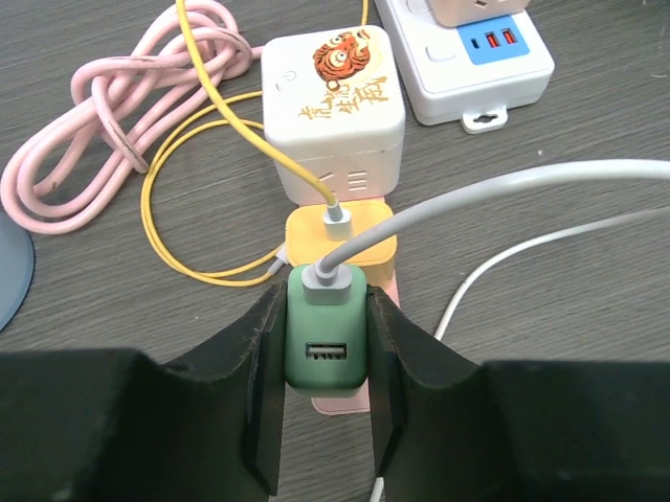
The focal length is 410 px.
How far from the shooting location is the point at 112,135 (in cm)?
22.4

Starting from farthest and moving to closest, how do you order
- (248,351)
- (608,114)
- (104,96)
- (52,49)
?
(52,49), (608,114), (104,96), (248,351)

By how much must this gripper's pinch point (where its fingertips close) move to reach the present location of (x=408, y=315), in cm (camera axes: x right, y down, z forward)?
(4.0, 1.6, 6.4)

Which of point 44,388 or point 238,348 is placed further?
point 238,348

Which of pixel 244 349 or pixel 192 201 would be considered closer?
pixel 244 349

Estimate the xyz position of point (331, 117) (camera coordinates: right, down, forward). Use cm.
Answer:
(-0.2, -5.2, 15.9)

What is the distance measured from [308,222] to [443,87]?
4.99 inches

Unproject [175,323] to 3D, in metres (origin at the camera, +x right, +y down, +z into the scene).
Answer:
(-0.088, 0.040, 0.223)

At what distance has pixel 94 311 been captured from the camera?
229 millimetres

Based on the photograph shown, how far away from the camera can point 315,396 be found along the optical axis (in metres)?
0.133

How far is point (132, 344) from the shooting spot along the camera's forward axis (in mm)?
220

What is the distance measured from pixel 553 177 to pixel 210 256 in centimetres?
19.3

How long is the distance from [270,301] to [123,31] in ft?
0.979

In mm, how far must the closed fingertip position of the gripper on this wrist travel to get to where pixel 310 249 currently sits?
21

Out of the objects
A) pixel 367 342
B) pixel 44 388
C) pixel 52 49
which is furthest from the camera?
pixel 52 49

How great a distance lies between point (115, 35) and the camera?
0.312 metres

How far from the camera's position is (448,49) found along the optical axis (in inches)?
9.27

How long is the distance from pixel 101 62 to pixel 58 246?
111mm

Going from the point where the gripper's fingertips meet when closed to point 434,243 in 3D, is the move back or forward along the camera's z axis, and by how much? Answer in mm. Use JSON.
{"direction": "forward", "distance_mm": 77}

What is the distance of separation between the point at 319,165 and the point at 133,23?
9.78 inches

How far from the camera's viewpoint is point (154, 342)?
8.65 inches

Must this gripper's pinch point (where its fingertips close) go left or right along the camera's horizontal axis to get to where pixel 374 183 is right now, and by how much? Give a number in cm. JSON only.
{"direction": "right", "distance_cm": 2.0}

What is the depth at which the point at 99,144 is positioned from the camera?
273 millimetres

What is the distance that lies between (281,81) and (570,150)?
0.177 meters

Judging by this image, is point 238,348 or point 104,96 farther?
point 104,96

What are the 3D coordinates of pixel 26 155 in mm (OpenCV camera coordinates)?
(-168, -52, 219)

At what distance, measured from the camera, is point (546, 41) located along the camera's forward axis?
10.68 inches
